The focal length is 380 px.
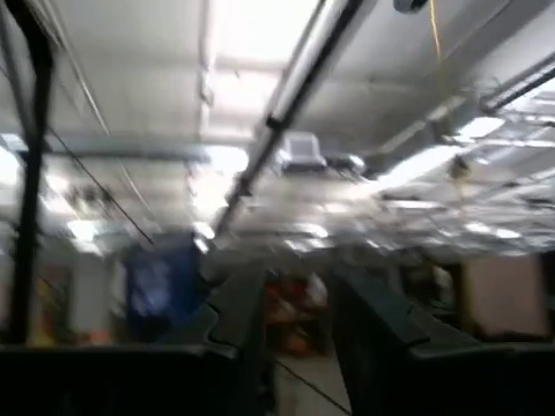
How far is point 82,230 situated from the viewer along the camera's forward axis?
3403 millimetres

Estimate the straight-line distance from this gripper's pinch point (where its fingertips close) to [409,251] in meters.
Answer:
4.200

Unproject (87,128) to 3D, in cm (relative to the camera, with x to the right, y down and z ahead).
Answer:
(-124.4, -51.8, 239.2)

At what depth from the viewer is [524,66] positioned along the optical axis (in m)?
2.172

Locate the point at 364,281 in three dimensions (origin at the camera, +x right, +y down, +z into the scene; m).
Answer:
(0.020, 0.017, 0.086)

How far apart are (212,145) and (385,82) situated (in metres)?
1.214

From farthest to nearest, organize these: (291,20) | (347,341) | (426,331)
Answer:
(291,20) → (347,341) → (426,331)

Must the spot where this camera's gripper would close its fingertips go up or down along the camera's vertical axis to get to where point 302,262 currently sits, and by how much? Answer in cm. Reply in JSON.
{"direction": "down", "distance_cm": 55.8}

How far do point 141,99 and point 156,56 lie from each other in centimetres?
37.9

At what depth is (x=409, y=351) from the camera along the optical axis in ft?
0.206

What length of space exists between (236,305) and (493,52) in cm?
246.5

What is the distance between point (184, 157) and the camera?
2.738m

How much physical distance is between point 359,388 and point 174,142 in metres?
2.696

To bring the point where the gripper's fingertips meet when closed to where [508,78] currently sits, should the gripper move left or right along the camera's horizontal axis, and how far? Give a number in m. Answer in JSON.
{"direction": "right", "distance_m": 1.342}

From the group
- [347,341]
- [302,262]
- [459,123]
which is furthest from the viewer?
[302,262]

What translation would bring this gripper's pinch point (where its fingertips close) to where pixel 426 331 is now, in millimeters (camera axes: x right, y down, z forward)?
(20, 2, -44)

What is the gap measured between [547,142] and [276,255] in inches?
98.44

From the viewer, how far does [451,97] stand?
2.397 metres

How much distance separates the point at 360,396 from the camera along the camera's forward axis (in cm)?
8.2

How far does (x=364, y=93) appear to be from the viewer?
2.319 metres

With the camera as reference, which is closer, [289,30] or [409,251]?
[289,30]

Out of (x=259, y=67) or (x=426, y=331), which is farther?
(x=259, y=67)

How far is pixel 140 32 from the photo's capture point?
1.766m

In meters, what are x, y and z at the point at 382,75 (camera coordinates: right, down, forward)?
(0.596, -0.758, 2.184)

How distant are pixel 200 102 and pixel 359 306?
2328 mm

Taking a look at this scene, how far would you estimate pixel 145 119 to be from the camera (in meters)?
2.368

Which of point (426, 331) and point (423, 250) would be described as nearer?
point (426, 331)
